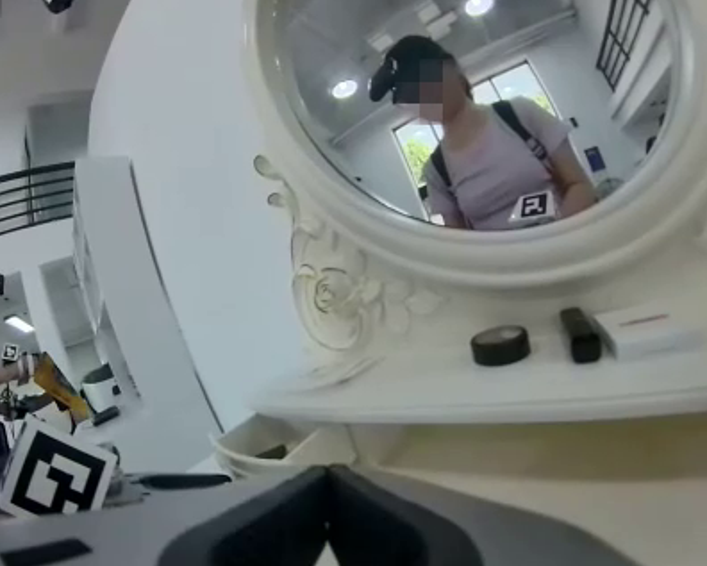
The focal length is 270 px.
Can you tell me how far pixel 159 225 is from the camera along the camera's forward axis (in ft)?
2.911

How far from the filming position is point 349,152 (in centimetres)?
32.9

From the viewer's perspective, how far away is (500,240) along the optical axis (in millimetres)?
217

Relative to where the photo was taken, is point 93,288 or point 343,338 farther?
point 93,288

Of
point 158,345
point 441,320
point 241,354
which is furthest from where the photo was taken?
point 158,345

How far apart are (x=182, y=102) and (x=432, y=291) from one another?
816 millimetres

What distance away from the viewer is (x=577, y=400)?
0.119 m

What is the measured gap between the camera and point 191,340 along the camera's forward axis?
0.923 m

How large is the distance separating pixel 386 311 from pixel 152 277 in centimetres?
110.7

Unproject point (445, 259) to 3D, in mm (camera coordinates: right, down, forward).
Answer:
(85, -23, 248)

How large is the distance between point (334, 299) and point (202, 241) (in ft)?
1.740

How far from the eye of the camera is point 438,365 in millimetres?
244

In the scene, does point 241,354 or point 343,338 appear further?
point 241,354

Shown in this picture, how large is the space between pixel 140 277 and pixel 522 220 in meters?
1.248

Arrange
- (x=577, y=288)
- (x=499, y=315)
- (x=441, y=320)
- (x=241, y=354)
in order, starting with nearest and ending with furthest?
(x=577, y=288) → (x=499, y=315) → (x=441, y=320) → (x=241, y=354)

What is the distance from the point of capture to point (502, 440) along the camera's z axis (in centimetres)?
21.8

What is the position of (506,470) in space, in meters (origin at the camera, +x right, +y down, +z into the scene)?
(0.135, 0.154, 0.180)

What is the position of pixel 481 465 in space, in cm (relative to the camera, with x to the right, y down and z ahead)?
(11.9, 15.9, 19.7)

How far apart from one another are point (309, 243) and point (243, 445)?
27.8 cm

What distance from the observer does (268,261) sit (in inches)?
19.96

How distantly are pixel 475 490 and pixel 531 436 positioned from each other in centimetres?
8.0

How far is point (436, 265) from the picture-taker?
0.836ft

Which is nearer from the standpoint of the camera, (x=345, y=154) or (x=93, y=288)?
(x=345, y=154)
